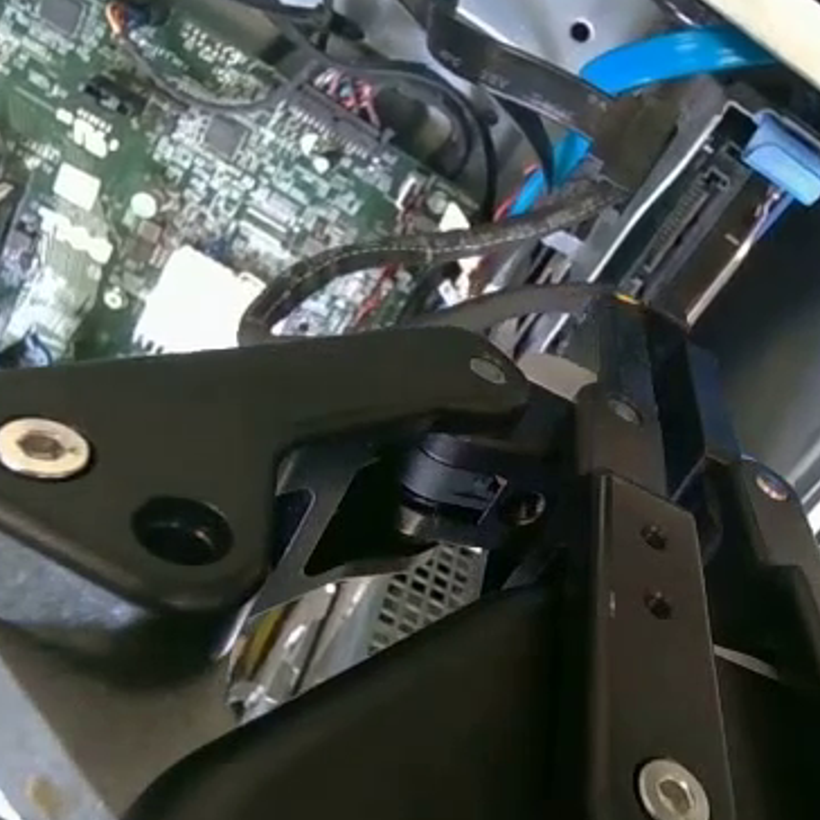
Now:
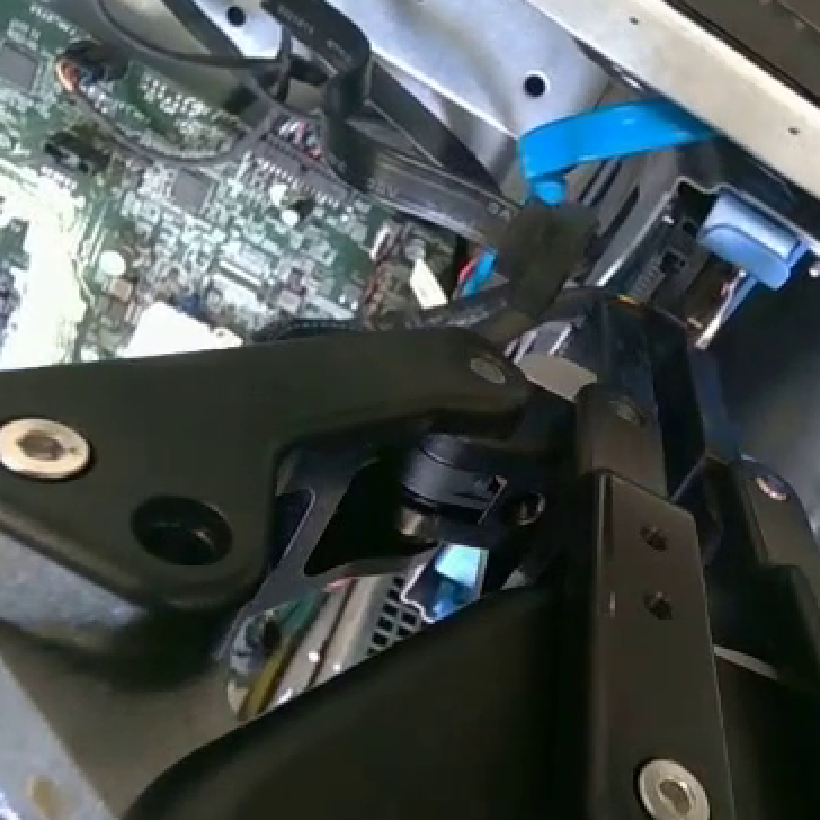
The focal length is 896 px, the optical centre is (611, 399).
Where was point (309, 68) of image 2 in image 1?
[347, 24]
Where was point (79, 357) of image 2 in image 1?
[100, 305]
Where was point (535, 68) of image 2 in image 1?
[580, 16]
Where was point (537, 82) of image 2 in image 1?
[582, 28]
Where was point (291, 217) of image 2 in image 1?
[322, 165]
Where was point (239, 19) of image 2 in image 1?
out of view
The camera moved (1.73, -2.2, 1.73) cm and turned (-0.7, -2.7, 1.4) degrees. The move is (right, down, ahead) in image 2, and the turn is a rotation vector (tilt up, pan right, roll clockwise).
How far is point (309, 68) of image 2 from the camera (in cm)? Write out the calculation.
Same point in image 1: (347, 24)
Lens distortion: small
With the camera's turn undone = (347, 24) rotated by (0.7, 2.7, -1.4) degrees = (382, 22)
Shift in x = 382 − 309 = 73 px
Pixels from centre = 382 − 611 = -229 px
Depth = (focal length × move right − pixels from centre × move ahead) ÷ shift = (896 × 1.73 − (-229) × 1.73) ÷ 73 = (1550.08 − (-396.17)) ÷ 73 = 1946.25 ÷ 73 = 26.7 cm
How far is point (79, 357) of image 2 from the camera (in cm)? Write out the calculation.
Same point in image 1: (100, 305)
Lens distortion: small
With the camera's turn undone = (100, 305) rotated by (0.7, 2.7, -1.4) degrees = (152, 308)
Shift in x = 152 − 79 = 73 px
Pixels from centre = 152 − 611 = -459 px
Depth = (focal length × move right − pixels from centre × move ahead) ÷ shift = (896 × 1.73 − (-459) × 1.73) ÷ 73 = (1550.08 − (-794.07)) ÷ 73 = 2344.15 ÷ 73 = 32.1 cm
